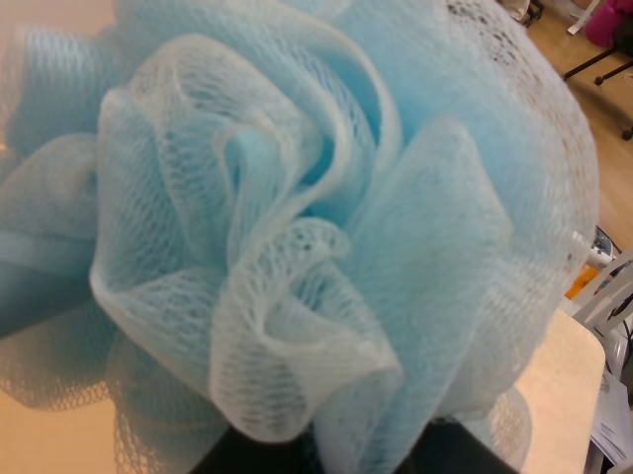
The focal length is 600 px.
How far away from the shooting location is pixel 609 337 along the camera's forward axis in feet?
3.53

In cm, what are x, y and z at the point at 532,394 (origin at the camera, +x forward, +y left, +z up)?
(59.4, -20.8, -15.3)

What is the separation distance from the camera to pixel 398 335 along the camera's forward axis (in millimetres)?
83

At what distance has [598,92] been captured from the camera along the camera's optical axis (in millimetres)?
3338

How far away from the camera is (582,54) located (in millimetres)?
3427

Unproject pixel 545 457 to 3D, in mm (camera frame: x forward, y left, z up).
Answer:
(76, -28, -27)

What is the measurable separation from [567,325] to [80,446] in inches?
21.22

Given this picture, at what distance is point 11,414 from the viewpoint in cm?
38.2

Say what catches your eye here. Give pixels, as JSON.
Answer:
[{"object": "loofah", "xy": [298, 227]}]

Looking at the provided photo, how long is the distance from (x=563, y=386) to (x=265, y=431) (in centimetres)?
61.2

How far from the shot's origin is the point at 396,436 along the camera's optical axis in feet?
0.26

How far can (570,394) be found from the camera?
24.33 inches

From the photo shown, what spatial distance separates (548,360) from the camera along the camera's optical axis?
640 millimetres
